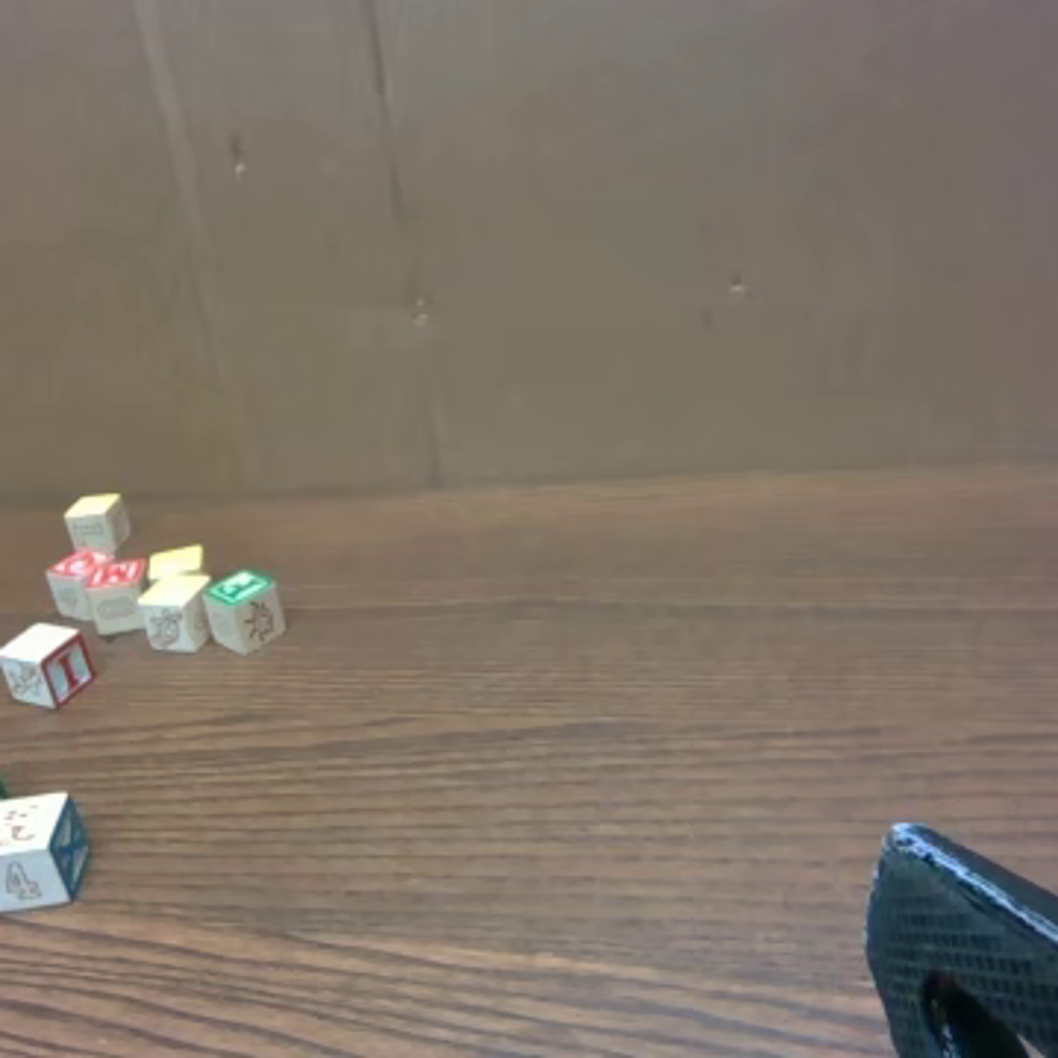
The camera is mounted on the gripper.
Q1. From this vantage point, how far off is the block located at (30,853)?
A) 343 millimetres
B) 224 millimetres
C) 527 millimetres
D) 808 millimetres
A1. A

Q2. Set the gripper width for the cube located at (48,665): how wide is it?
A) 45 millimetres
B) 84 millimetres
A2. A

Q3. What distance is there between the cube located at (48,665) and the block located at (30,853)?
A) 342 millimetres
B) 142 millimetres
C) 221 millimetres
D) 92 millimetres
A3. B

